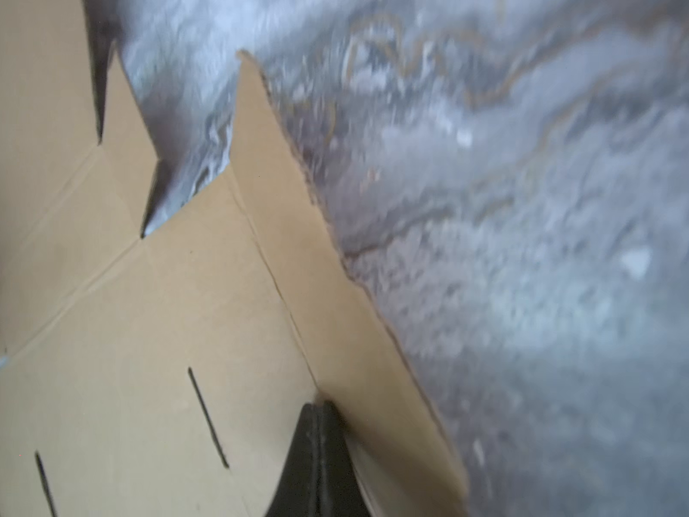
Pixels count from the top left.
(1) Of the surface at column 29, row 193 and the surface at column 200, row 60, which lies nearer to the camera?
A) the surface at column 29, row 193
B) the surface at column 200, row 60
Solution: B
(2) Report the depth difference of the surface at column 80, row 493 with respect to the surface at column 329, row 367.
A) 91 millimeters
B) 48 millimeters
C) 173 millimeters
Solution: B
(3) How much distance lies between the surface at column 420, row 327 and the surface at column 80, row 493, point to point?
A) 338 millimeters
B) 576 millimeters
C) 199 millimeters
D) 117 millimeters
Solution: C
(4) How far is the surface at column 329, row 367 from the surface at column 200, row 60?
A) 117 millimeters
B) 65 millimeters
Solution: A
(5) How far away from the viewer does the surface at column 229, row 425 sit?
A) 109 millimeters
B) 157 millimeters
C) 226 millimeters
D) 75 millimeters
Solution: A
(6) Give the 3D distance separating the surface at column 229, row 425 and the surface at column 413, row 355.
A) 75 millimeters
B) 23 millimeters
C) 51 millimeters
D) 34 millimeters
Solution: A
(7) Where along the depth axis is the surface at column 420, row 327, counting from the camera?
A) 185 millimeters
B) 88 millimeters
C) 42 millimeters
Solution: B
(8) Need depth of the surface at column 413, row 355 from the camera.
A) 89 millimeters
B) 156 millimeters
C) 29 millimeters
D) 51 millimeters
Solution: A
